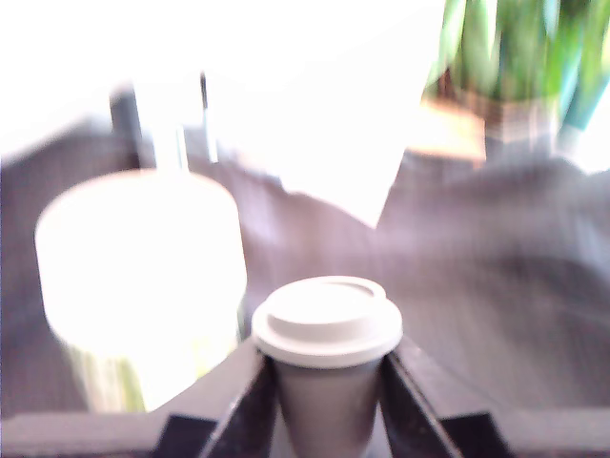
Depth reading at point 360,337? Measure in centimeters.
9.3
Give the 3D distance separating point 269,402 and point 262,444. Measure in centimeters.
0.9
Point 374,407 is how far from the camera? Measure in centimeters.
10.5
Say the depth of point 399,417. Measure in centimeters.
9.7
What is the distance between the camera and point 262,444? Measure in centimeters.
10.2
point 269,402 further from lens than point 489,388
nope
Point 292,344 is how far from the camera? Measure in centimeters.
9.2
